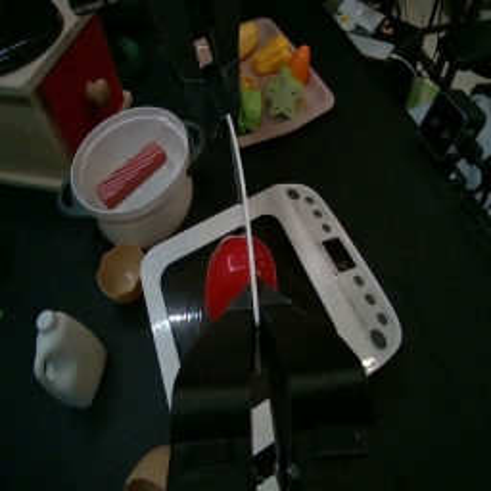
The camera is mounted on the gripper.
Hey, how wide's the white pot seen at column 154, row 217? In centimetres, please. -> 11.2 cm
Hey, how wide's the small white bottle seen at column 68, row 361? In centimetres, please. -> 4.9 cm
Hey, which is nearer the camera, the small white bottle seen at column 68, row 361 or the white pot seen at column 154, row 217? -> The small white bottle is nearer the lens.
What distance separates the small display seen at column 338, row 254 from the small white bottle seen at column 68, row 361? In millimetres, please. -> The distance is about 199 mm.
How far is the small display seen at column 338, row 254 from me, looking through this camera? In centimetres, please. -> I'd estimate 23.3 cm.
